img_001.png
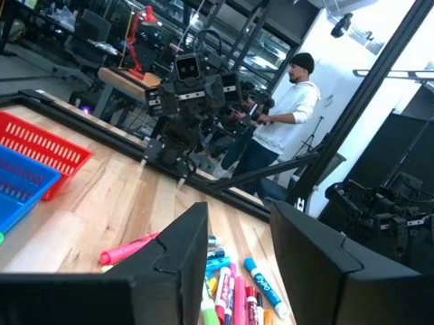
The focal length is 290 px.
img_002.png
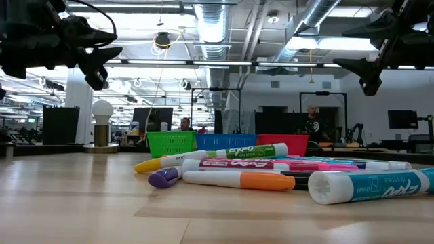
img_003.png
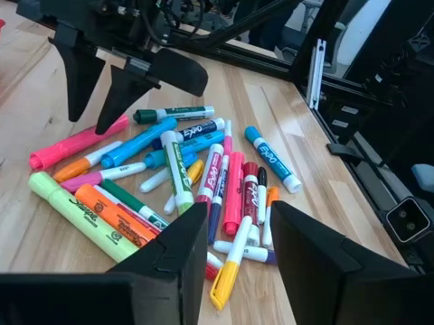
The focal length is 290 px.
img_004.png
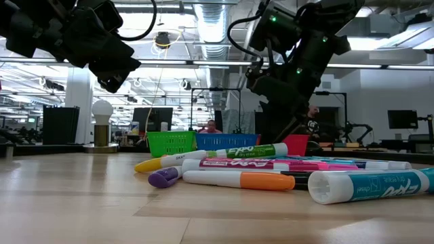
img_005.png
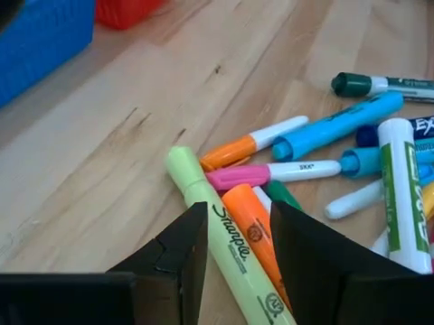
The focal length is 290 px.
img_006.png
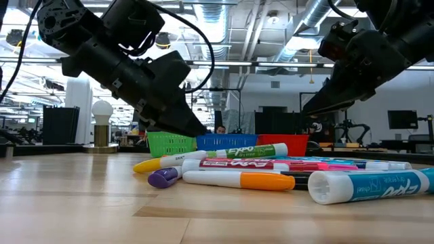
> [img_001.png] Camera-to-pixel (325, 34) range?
approximately 4.15 meters
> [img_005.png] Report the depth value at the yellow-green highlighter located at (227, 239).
approximately 0.13 meters
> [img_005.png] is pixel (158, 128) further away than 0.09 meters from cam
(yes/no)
yes
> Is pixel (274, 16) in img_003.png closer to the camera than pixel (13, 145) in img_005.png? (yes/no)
no
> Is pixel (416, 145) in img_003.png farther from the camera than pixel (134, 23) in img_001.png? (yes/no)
no
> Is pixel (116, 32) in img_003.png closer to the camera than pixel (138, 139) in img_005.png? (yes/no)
no
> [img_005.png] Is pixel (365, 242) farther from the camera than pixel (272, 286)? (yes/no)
yes
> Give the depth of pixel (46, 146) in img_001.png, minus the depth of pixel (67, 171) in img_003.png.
0.20 meters
